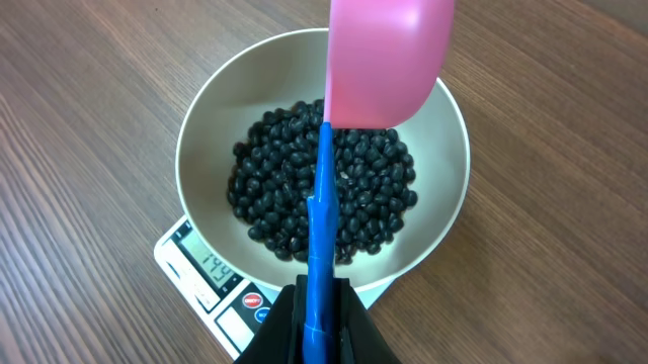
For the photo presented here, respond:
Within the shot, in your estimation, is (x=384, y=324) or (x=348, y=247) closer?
(x=348, y=247)

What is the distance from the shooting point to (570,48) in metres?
0.321

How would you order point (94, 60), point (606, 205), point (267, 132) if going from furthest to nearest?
point (94, 60) → point (606, 205) → point (267, 132)

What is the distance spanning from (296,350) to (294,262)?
15.3 cm

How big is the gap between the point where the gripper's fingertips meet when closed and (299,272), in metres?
0.119

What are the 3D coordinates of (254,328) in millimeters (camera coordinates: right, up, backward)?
(-47, -106, -235)

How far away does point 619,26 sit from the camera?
0.325 metres

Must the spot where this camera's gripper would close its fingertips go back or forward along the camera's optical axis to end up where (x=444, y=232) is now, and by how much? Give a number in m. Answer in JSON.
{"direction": "forward", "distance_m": 0.074}

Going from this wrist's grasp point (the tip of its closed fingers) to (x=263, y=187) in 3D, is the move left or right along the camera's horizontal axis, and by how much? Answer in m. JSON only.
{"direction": "left", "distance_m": 0.039}

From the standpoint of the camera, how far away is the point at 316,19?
1.155 feet

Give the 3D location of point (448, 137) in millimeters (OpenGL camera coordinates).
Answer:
(79, 27, -203)

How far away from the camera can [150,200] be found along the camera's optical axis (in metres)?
0.293

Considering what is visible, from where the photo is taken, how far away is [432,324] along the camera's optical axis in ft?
0.807

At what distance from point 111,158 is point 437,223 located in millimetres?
296

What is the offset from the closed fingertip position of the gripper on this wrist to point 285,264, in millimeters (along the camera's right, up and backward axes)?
(-23, -20, -123)

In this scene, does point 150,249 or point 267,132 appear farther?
point 150,249

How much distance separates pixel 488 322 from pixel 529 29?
28.8 centimetres

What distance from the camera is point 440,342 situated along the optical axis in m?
0.242

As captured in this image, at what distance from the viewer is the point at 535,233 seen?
0.264 metres

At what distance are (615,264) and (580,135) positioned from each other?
11.1cm

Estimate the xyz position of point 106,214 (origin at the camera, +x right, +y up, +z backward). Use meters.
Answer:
(-0.191, -0.030, -0.291)

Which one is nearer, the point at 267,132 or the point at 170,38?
the point at 267,132

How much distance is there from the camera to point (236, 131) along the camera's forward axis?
0.239 m

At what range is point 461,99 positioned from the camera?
309mm

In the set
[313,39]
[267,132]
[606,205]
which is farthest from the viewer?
[606,205]

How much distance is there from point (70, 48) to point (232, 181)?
0.289 metres

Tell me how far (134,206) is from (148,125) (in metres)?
0.082
